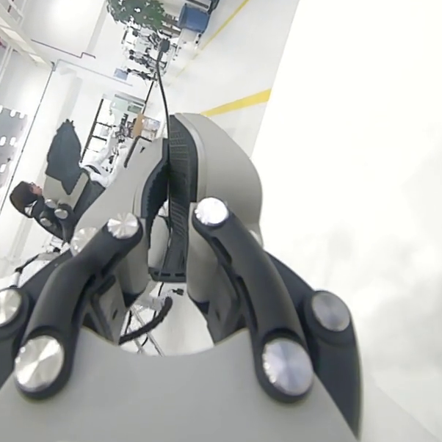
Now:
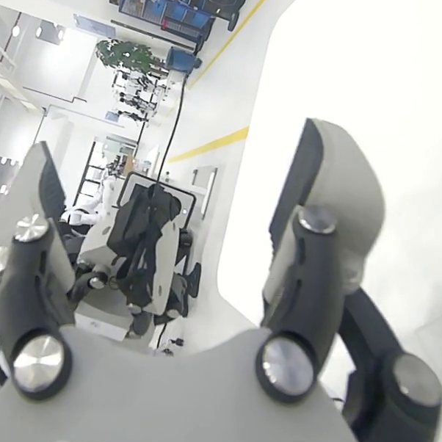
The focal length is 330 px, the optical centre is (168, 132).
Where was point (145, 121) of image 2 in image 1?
[153, 80]
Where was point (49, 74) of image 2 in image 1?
[58, 27]
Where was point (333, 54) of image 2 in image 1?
[370, 28]
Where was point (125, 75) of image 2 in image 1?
[136, 32]
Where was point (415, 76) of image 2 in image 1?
out of view
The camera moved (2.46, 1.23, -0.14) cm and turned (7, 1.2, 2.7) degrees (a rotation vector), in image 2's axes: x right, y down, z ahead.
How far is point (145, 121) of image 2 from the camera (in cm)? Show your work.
In image 1: (153, 80)
Lens distortion: small
Corrected for the turn = (153, 80) rotated by (-7, -1.2, -2.7) degrees = (145, 122)
Parallax in y = 122 − 121 = 1 px, too small to triangulate
Estimated depth ≈ 642.2 cm
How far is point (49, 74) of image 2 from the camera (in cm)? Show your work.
In image 1: (58, 27)
Lens distortion: small
Corrected for the turn = (58, 27) rotated by (-7, -1.2, -2.7) degrees = (50, 75)
Parallax in x = 50 − 49 = 1 px, too small to triangulate
Estimated depth ≈ 685.7 cm
